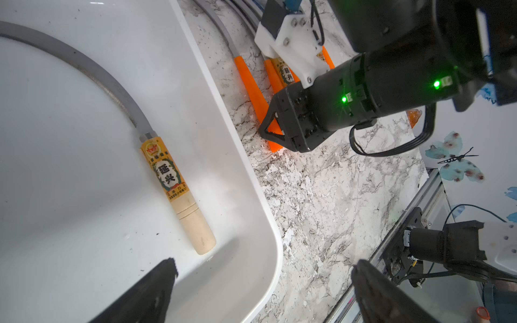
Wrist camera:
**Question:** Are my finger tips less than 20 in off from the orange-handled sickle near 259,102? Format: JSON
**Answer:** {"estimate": true}

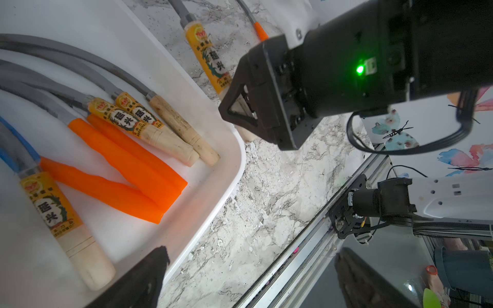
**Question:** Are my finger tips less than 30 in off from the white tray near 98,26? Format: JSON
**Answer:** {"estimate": true}

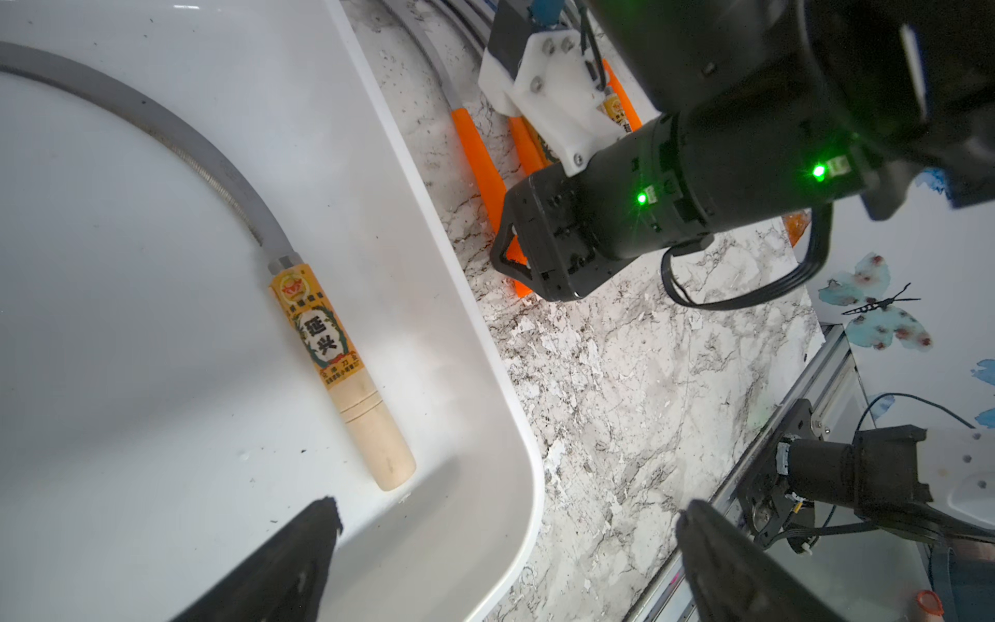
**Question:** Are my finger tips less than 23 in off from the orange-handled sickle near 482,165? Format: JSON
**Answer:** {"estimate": true}

